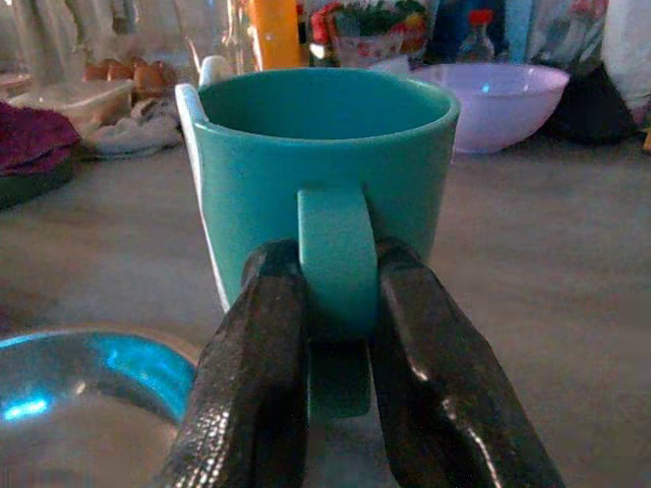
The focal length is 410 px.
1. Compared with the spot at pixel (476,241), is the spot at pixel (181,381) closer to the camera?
yep
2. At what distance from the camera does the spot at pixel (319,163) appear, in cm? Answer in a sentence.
Measured from the camera, the spot at pixel (319,163) is 8.5 cm away.
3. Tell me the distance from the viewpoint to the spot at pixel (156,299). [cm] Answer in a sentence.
The spot at pixel (156,299) is at a depth of 22.6 cm.
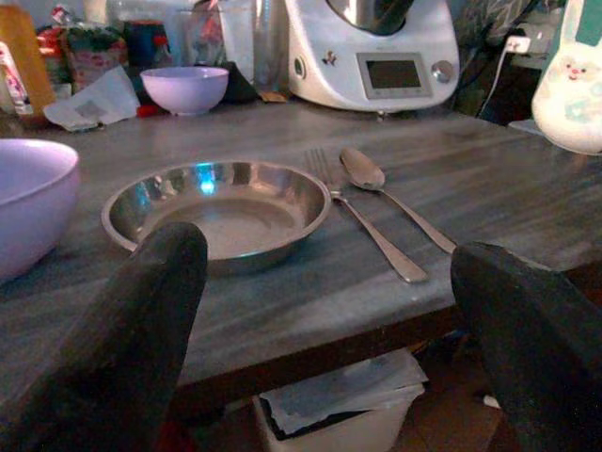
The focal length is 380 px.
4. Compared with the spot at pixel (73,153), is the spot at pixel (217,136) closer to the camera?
nope
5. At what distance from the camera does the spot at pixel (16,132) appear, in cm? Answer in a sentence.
Measured from the camera, the spot at pixel (16,132) is 52.7 cm away.
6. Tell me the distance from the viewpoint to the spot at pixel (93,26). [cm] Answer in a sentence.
The spot at pixel (93,26) is at a depth of 57.7 cm.
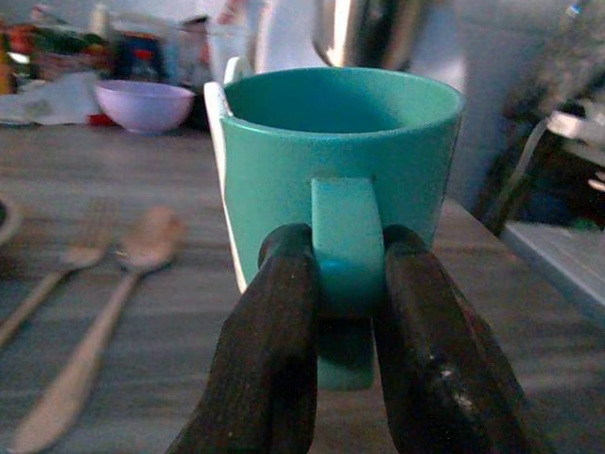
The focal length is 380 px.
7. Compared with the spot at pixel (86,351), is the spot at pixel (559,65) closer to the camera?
nope
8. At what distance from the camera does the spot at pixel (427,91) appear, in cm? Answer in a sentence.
Measured from the camera, the spot at pixel (427,91) is 14.5 cm away.
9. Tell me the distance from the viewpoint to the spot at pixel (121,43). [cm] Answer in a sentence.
The spot at pixel (121,43) is at a depth of 64.3 cm.
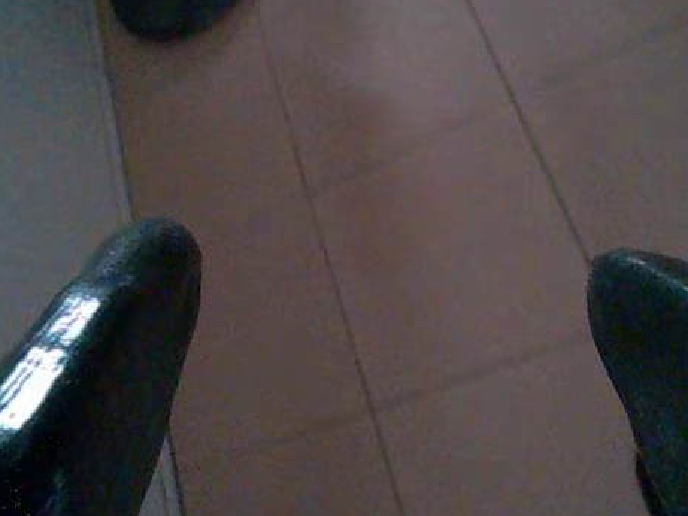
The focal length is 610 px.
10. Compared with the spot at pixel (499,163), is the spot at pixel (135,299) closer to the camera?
yep
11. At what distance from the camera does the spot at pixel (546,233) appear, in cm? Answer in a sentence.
Measured from the camera, the spot at pixel (546,233) is 70.9 cm away.
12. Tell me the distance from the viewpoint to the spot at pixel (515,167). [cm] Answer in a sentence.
The spot at pixel (515,167) is at a depth of 74.1 cm.
